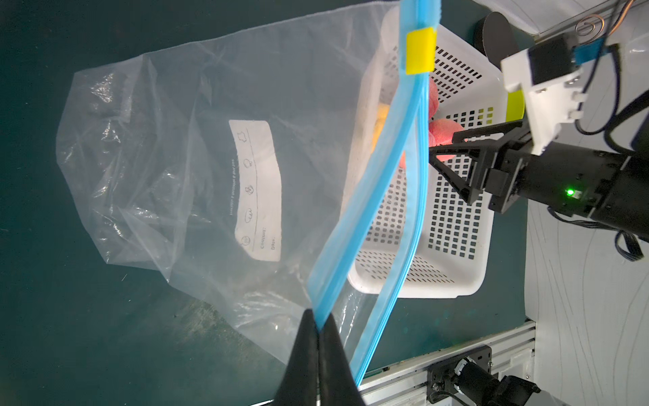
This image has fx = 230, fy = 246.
(1) which is deeper point (x=123, y=332) or the blue zipper at (x=370, y=197)
Solution: Point (x=123, y=332)
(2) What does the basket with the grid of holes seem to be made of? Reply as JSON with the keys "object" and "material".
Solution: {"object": "basket", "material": "plastic"}
(3) If I'm looking through this camera, how far away is point (x=213, y=245)?
Solution: Approx. 30.0 centimetres
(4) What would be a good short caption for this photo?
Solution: Robot grippers opening a clear zip bag
(5) For the log: distance between the blue zipper at (x=370, y=197) and point (x=150, y=136)?
Solution: Approx. 29.1 centimetres
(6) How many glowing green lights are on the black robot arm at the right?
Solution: One
(7) How far off is point (x=422, y=79) from whoever took this picture?
Solution: Approx. 8.3 centimetres
